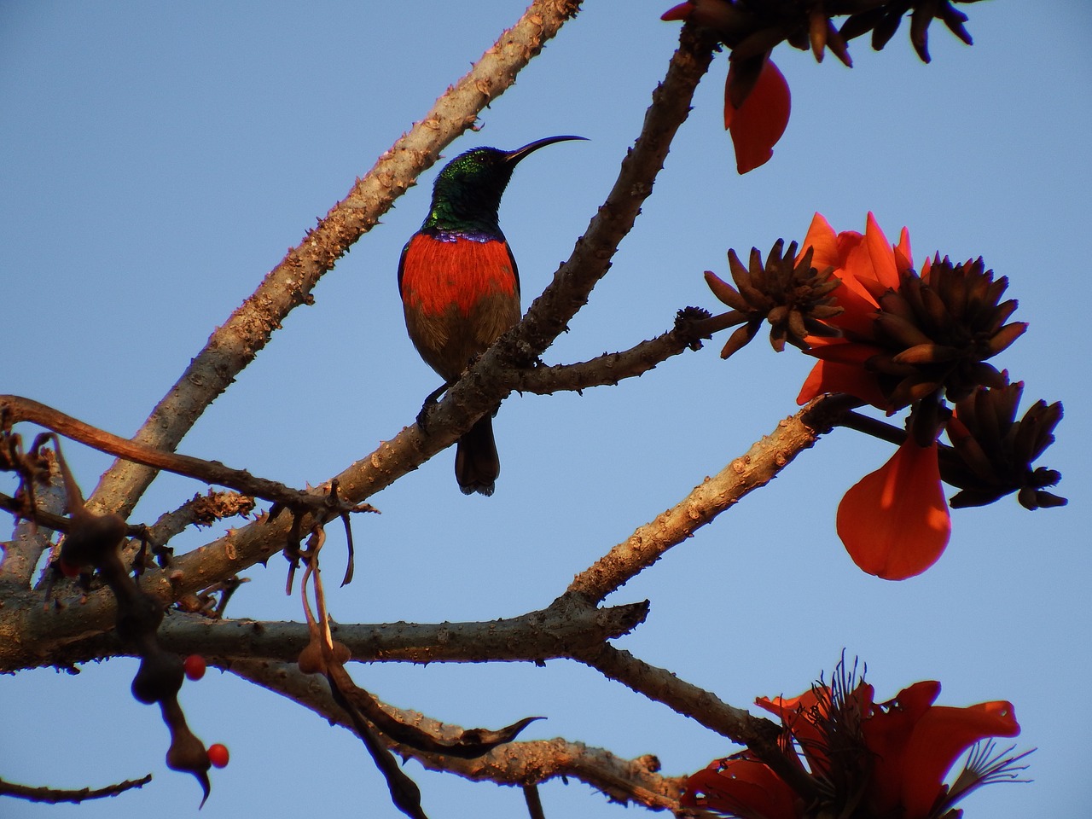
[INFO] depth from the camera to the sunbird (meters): 0.481
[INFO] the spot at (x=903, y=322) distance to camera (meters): 0.187
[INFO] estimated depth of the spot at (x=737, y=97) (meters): 0.176
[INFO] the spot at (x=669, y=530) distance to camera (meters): 0.245
